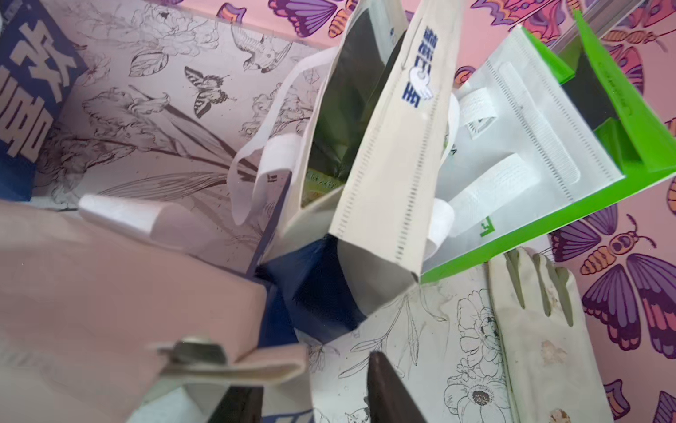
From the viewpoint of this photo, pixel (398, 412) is 7.2 centimetres away.
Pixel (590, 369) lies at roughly 43.1 centimetres from the camera.
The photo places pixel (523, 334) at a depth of 41.8 centimetres.
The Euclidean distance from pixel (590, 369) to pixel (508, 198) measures 36.0 centimetres.
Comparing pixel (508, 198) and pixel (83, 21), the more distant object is pixel (83, 21).
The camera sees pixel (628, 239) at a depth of 45.3 centimetres.
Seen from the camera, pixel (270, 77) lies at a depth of 49.3 centimetres.
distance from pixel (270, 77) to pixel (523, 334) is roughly 51.4 centimetres
